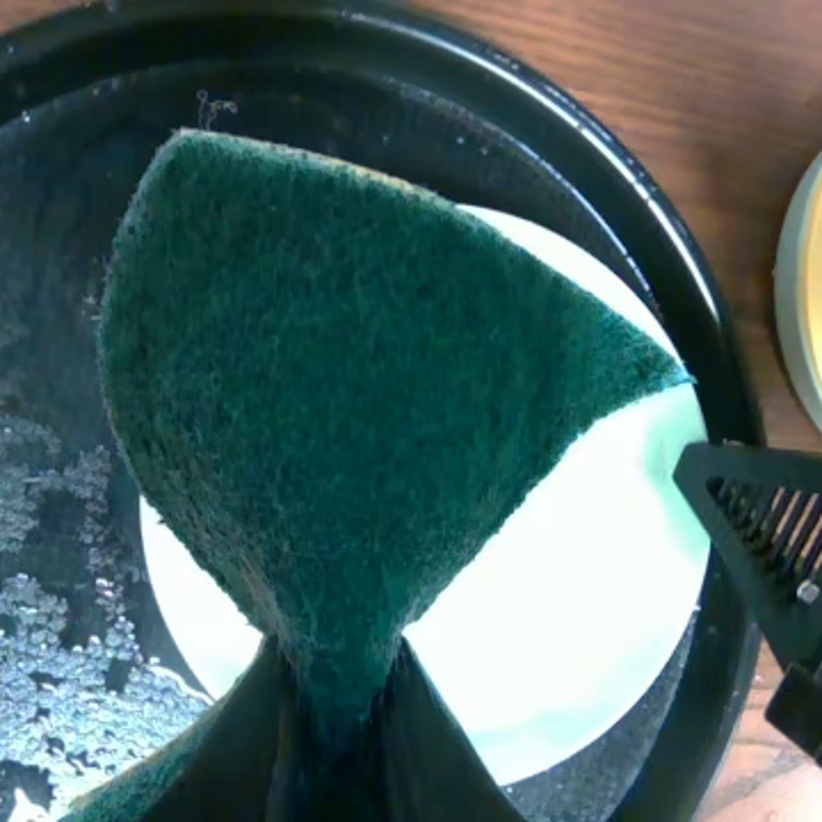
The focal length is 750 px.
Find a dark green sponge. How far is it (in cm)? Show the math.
Pixel: (364, 368)
Endpoints: (174, 530), (469, 215)
Apparent size = √((469 − 174)² + (530 − 215)²) = 432 px
True size ≈ 4.9 cm
Depth = focal length × true size / apparent size = 750 × 4.9 / 432 = 8.5 cm
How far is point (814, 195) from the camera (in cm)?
30.1
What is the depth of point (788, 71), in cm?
31.8
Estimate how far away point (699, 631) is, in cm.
29.3
